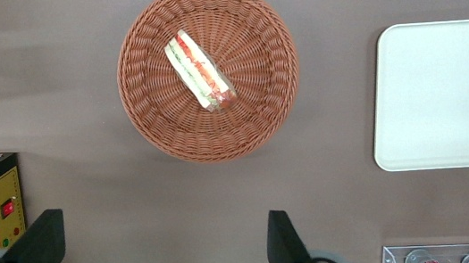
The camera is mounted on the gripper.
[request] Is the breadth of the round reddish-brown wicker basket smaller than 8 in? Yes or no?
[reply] No.
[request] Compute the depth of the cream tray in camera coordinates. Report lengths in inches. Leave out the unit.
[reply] 24.1
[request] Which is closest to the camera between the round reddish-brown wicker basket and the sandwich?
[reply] sandwich
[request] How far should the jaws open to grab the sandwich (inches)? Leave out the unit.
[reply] 2.0
